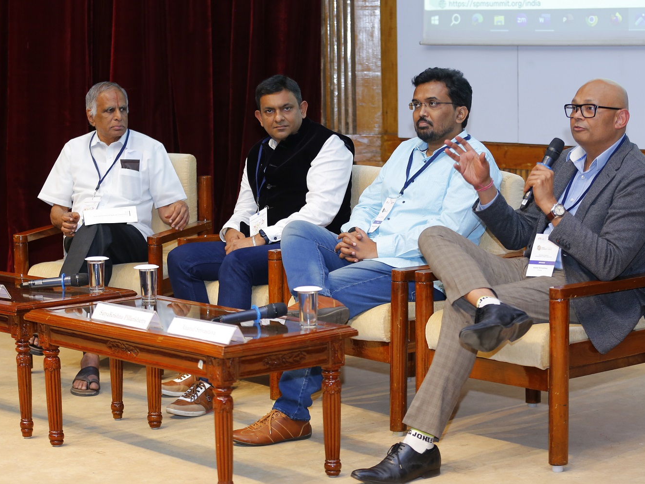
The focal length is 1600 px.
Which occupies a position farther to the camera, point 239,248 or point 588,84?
point 239,248

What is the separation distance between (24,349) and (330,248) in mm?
1246

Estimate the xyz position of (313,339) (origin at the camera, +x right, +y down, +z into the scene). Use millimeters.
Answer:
(-24, 263, 4309)

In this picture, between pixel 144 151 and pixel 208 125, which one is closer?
pixel 144 151

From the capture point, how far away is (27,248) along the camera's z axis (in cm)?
686

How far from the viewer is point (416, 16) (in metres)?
8.45

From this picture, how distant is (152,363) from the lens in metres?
4.36

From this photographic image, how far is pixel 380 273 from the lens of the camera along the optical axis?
551 centimetres

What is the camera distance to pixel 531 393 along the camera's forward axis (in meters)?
5.95

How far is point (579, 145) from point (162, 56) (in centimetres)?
390

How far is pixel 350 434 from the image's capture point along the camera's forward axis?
529cm

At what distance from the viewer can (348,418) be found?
5623 millimetres

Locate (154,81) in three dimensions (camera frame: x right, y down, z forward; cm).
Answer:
(-90, -86, 856)

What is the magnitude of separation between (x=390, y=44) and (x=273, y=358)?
472 cm

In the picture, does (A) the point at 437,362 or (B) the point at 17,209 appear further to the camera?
(B) the point at 17,209

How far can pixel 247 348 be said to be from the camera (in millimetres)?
4071

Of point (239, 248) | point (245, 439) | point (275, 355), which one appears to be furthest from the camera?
point (239, 248)

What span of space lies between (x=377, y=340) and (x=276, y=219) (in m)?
1.39

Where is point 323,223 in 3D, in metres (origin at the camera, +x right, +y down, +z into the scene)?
(0.00, -0.07, 6.35)

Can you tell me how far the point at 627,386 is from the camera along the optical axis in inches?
248

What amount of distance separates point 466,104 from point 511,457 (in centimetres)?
151

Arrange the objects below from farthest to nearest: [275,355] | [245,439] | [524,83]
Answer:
[524,83], [245,439], [275,355]

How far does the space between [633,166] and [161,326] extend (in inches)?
59.5
